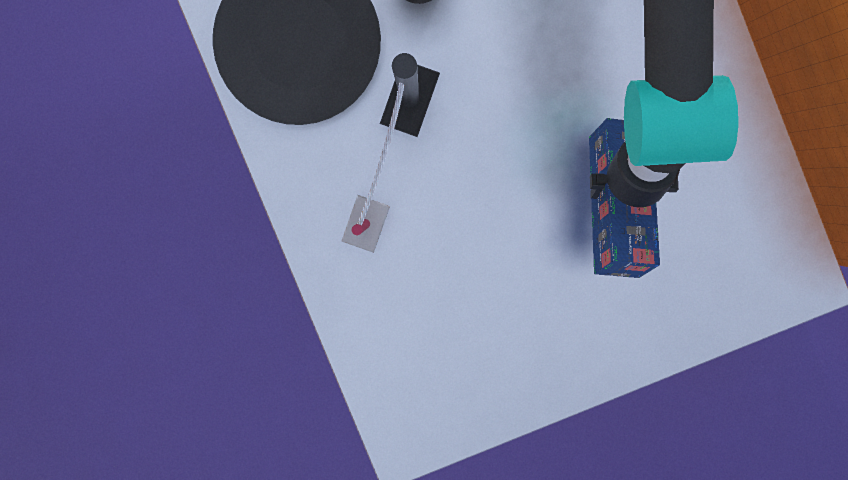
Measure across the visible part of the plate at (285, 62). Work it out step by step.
Real size ≈ 25.5 cm
Endpoints: (216, 62), (377, 62)
Size in pixels = 377 − 216 = 161 px
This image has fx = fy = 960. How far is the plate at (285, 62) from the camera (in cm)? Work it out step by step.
Distance = focal length × real size / size in pixels = 960 × 25.5 / 161 = 152.0 cm
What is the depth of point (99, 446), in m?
2.257
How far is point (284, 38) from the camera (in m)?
1.525
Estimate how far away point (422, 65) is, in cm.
153.2
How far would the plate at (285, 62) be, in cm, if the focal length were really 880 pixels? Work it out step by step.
Distance = focal length × real size / size in pixels = 880 × 25.5 / 161 = 139.4 cm
